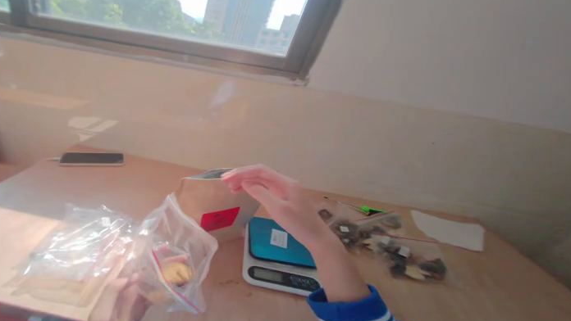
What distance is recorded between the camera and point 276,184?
294mm

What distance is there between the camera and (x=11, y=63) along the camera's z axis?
1032 millimetres

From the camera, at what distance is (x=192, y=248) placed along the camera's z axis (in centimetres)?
30.7

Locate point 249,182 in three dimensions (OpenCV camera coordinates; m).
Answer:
(-0.040, 0.032, 0.293)

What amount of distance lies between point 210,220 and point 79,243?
0.22 m

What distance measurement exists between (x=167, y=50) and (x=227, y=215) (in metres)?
0.52

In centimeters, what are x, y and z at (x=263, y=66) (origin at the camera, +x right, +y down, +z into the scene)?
(-5.2, -30.4, 62.2)

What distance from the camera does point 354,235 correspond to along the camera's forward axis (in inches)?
25.16

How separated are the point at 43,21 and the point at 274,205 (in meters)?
0.79

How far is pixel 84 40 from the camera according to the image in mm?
509

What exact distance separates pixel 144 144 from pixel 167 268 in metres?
0.69

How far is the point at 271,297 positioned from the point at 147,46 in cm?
71.7

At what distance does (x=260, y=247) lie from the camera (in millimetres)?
504

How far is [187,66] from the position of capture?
1.899 feet

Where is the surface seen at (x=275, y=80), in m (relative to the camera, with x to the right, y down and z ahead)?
(-0.024, -0.258, 0.635)

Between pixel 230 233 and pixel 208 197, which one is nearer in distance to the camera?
pixel 208 197

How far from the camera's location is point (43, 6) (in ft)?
1.64

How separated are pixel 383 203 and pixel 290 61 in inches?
22.52

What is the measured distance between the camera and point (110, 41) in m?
0.52
